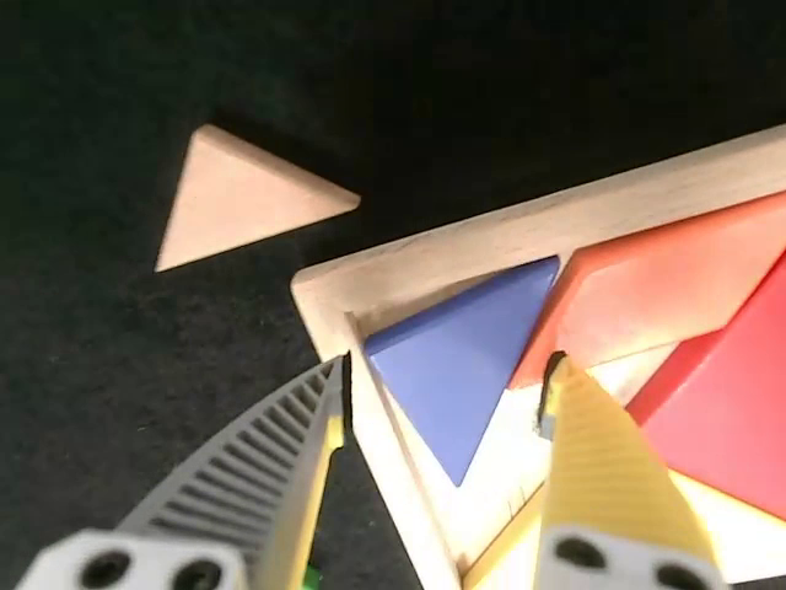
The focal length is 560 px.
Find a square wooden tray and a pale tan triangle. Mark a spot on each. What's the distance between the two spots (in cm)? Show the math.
Square wooden tray: pixel (491, 235), depth ≈ 11.3 cm
Pale tan triangle: pixel (235, 198), depth ≈ 11.2 cm
Offset across the image ≈ 5.2 cm
Depth offset = 11.3 - 11.2 = 0.1 cm
Straight-line distance = √(offset across the image² + depth offset²) = √(5.2² + 0.1²) = 5.2 cm
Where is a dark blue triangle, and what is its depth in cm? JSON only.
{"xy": [461, 361], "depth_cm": 12.7}
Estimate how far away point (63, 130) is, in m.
0.12
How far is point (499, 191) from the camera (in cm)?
11.5
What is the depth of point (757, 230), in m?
0.11
